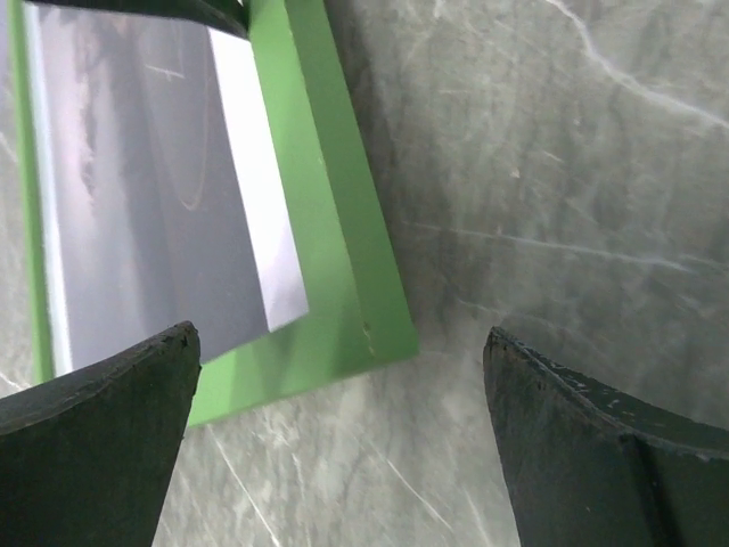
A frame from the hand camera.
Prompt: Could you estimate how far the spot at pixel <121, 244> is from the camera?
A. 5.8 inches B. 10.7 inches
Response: B.

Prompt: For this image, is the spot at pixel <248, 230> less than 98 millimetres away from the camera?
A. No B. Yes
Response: A.

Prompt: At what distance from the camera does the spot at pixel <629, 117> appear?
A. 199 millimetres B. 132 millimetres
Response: B.

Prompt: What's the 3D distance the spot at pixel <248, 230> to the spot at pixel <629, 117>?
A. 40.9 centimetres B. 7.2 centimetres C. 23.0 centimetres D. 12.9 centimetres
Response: D.

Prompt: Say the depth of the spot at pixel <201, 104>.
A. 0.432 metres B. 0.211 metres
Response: B.

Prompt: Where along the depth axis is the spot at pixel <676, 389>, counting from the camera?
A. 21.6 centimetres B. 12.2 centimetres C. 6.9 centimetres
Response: B.

